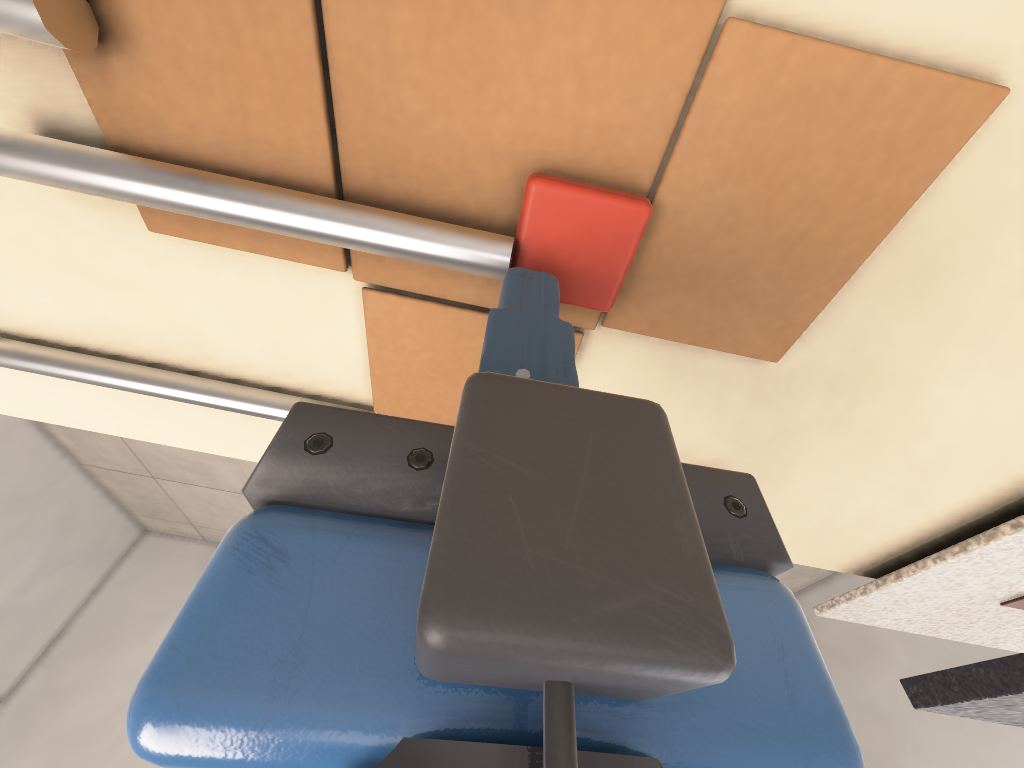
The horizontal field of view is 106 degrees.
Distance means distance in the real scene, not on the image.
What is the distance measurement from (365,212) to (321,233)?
0.019m

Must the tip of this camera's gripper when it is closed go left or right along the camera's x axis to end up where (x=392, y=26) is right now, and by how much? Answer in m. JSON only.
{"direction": "left", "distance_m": 0.043}

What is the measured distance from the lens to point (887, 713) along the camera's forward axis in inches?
60.88

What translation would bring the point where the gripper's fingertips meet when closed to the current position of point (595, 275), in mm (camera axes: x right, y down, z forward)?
(29, -11, 3)

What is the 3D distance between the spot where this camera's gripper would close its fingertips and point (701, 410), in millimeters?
134

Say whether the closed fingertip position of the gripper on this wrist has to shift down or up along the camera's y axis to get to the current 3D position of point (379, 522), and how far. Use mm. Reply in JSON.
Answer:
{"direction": "down", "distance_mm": 55}

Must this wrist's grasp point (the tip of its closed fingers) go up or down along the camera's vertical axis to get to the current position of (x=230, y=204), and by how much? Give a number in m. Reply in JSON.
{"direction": "up", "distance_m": 0.034}

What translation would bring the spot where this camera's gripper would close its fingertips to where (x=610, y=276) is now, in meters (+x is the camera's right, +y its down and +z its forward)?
(0.035, -0.011, 0.003)

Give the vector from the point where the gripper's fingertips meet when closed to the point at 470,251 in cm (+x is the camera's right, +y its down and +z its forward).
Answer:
(-2.1, -1.7, -0.7)

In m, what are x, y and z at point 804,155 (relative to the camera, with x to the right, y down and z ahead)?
(0.099, -0.078, 0.131)

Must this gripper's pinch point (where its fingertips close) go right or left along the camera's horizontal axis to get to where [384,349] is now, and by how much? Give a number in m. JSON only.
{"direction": "left", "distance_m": 0.074}

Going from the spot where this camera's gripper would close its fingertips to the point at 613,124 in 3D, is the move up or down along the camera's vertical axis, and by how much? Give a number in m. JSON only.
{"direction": "up", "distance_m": 0.056}

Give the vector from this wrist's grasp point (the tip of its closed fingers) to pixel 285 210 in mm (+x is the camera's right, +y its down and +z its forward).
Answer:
(-90, -32, -10)

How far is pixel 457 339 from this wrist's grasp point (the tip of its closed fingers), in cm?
5.6

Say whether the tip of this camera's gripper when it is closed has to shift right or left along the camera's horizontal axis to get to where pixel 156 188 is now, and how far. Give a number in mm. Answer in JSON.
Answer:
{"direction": "left", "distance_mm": 137}

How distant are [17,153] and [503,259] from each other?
0.590ft

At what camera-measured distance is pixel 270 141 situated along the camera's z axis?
144mm

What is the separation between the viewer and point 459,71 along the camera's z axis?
127 millimetres

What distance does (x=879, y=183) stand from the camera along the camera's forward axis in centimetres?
13.4
